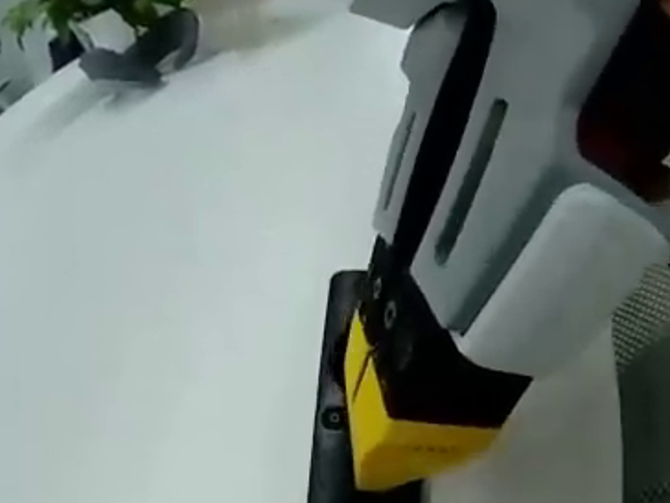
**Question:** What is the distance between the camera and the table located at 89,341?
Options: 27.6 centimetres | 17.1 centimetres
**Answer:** 17.1 centimetres

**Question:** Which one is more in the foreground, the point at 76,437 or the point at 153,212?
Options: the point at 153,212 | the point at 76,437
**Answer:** the point at 76,437

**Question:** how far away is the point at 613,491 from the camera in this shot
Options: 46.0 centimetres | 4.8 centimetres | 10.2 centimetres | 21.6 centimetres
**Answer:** 10.2 centimetres

